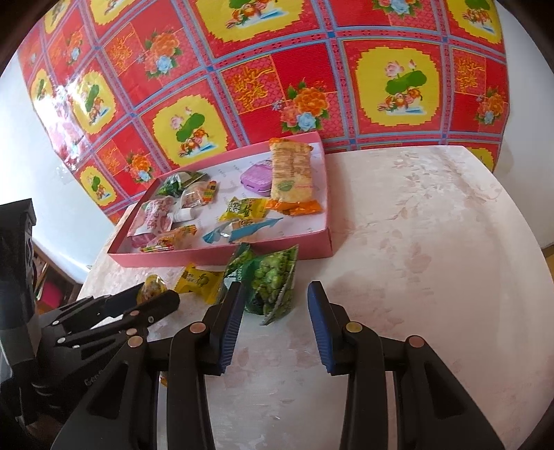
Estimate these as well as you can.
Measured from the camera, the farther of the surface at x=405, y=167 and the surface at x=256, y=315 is the surface at x=405, y=167.
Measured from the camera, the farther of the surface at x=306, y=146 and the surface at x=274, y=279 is the surface at x=306, y=146.
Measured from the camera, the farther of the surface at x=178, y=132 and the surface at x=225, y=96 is the surface at x=178, y=132.
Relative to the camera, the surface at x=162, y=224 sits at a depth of 0.239 metres.
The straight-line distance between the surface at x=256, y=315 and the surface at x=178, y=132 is 0.272 metres.
